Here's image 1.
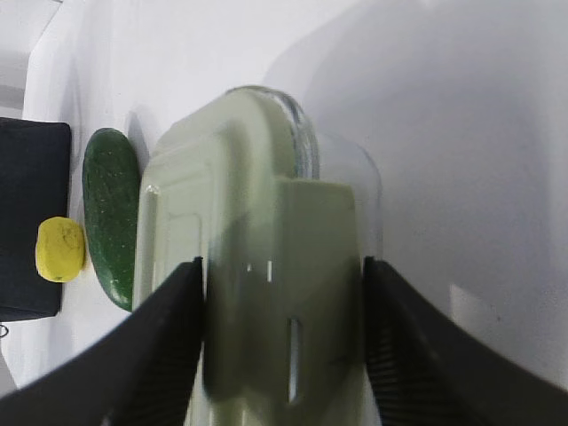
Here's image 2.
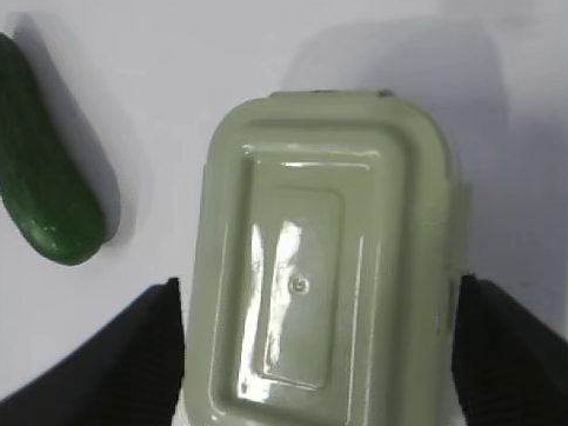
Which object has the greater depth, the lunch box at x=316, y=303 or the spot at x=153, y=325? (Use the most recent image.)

lunch box at x=316, y=303

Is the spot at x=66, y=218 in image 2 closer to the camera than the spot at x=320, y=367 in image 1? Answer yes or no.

No.

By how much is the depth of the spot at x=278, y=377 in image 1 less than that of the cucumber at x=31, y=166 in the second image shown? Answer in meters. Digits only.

0.223

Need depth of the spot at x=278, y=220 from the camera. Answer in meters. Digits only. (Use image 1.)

0.099

